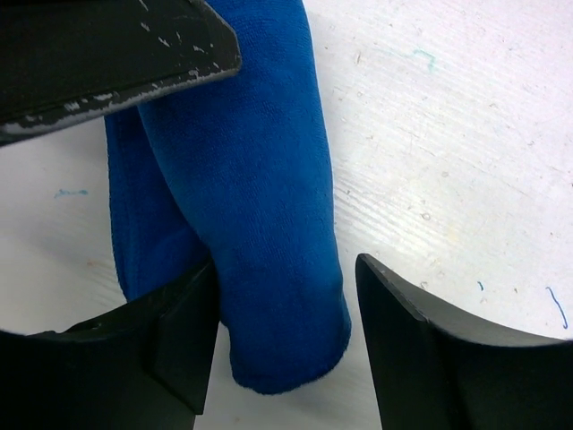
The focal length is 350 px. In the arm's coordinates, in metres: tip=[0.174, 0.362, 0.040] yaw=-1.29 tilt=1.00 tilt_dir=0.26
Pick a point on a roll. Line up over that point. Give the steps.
Roll: at (260, 206)
Going straight down, the gripper lands at: (290, 262)
Error right in the picture ≈ -0.012 m
Error up in the picture ≈ 0.020 m
Picture right, in the arm's axes = (cos(yaw), sin(yaw)) = (cos(-1.29), sin(-1.29)) = (0.277, -0.961)
Picture up, in the arm's axes = (-sin(yaw), cos(yaw)) = (0.961, 0.277)
Move = error right × picture right + error up × picture up = -0.012 × (0.277, -0.961) + 0.020 × (0.961, 0.277) = (0.016, 0.017) m
New position = tip + move = (0.174, 0.362) + (0.016, 0.017) = (0.190, 0.379) m
Distance to move = √(0.016² + 0.017²) = 0.023 m
Lined up already (within 0.02 m)? 0.023 ≥ 0.02, so no
